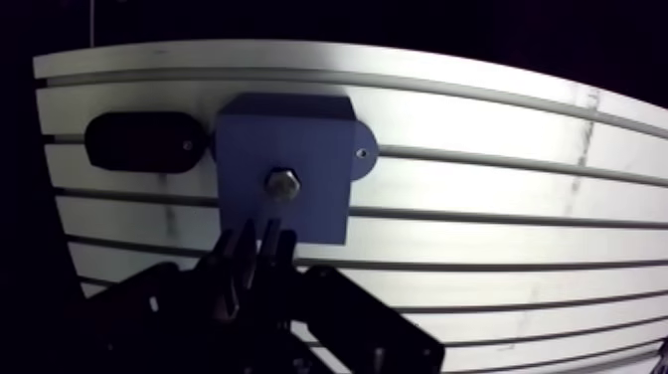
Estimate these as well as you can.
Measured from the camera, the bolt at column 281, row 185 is 8.0 in away.
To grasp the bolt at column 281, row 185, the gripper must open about 0.8 in.
